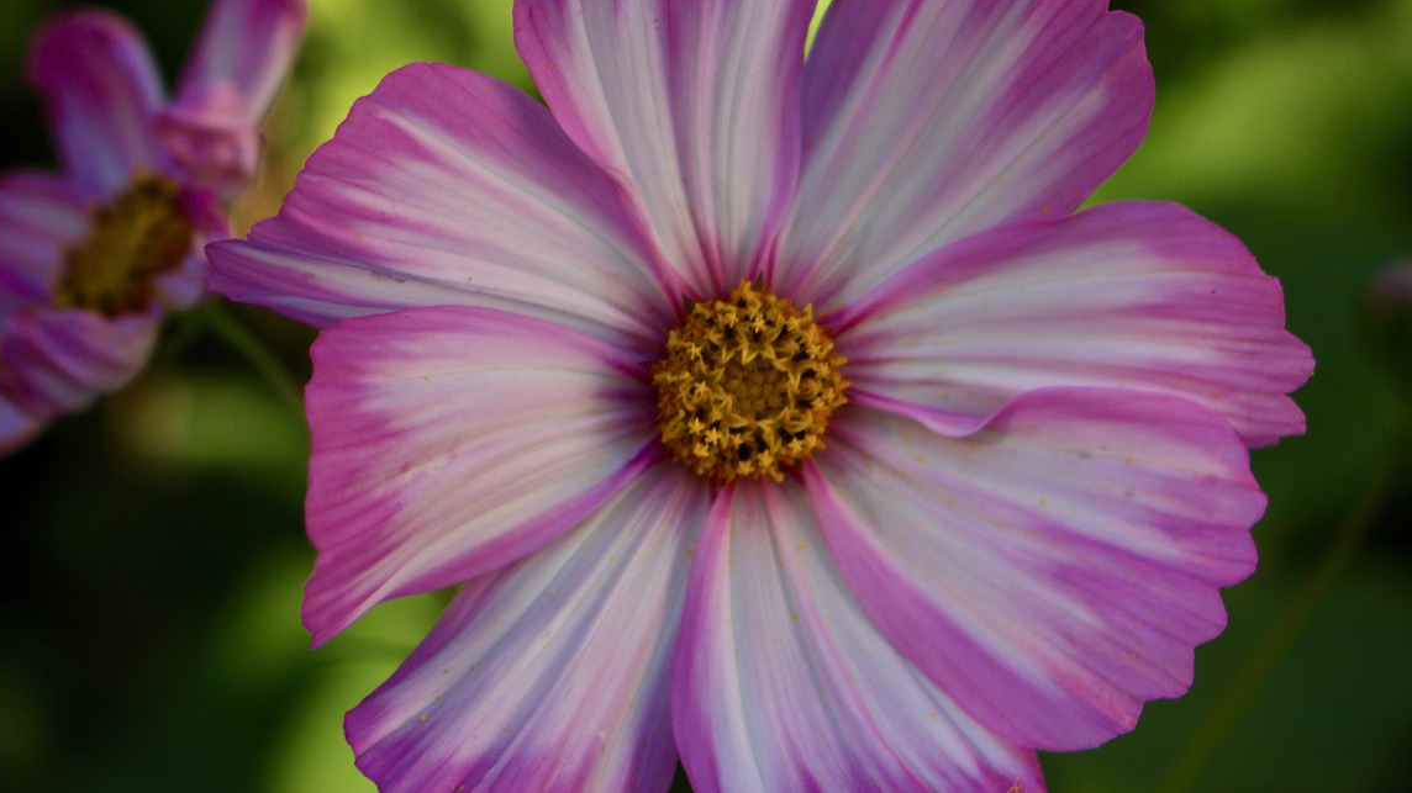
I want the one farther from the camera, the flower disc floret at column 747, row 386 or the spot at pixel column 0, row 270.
The spot at pixel column 0, row 270 is further.
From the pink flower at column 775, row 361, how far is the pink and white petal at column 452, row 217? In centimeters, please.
Close to 2.5 cm.
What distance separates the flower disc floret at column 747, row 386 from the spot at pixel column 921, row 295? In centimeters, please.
About 1.3 cm apart.
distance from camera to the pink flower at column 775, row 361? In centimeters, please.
14.6 cm or so.
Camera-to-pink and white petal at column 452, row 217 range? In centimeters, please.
About 13.9 cm from the camera.
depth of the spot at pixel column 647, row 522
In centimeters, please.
14.5 cm.
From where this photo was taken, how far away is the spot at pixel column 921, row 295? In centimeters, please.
The spot at pixel column 921, row 295 sits about 14.5 cm away.
